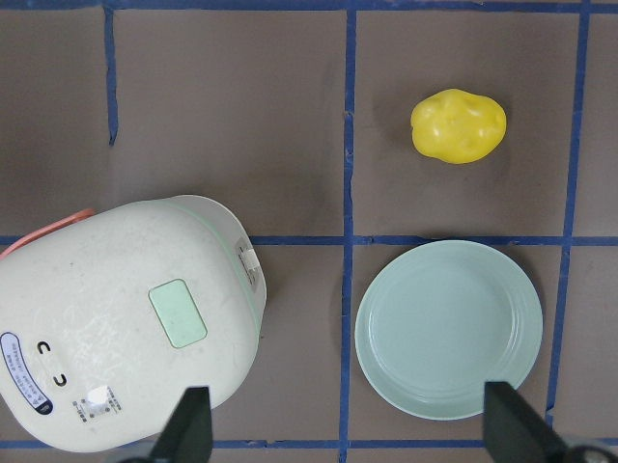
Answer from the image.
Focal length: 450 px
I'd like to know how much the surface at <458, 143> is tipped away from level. 22 deg
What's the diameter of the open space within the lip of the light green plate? 19.1 cm
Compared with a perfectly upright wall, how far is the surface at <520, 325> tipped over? 68 deg
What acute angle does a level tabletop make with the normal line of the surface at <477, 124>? 86 deg
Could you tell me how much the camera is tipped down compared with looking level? 81 deg
